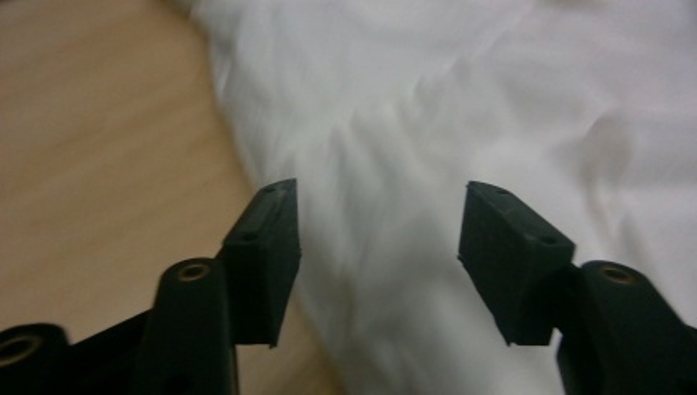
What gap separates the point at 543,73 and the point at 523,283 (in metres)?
0.214

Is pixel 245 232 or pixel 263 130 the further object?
pixel 263 130

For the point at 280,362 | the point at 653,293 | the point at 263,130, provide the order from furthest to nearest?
the point at 263,130
the point at 280,362
the point at 653,293

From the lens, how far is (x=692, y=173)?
0.650ft

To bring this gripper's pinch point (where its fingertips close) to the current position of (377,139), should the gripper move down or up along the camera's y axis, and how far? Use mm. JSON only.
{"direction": "up", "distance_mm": 42}

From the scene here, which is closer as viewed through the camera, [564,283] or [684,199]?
[564,283]

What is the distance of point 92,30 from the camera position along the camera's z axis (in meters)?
0.284

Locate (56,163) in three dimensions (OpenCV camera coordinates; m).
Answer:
(-0.177, -0.021, 0.214)

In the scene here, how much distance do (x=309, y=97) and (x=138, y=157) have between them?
0.111 meters

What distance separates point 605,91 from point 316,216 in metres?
0.204

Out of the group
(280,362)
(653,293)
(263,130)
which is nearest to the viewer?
(653,293)

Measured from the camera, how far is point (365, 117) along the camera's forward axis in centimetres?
22.1

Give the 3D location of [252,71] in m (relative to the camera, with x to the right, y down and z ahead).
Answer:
(-0.068, -0.088, 0.249)

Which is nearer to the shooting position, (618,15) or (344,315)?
(344,315)

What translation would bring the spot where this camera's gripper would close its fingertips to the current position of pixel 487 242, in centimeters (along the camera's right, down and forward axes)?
(2.5, 0.4, -2.4)

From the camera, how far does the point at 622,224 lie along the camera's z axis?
7.20 inches

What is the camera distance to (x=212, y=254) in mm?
180

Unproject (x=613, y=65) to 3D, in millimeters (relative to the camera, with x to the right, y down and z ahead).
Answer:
(181, -91, 241)

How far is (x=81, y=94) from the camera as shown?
0.245 meters

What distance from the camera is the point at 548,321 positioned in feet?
0.248

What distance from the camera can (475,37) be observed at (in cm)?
25.6

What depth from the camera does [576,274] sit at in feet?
0.232

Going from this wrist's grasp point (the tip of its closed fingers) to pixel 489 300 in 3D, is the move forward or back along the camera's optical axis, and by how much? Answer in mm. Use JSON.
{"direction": "back", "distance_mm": 25}

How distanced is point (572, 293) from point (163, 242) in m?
0.181

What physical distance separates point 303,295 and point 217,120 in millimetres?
127

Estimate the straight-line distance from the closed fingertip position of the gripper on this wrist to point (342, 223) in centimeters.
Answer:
7.2

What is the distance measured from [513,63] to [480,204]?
0.192 m
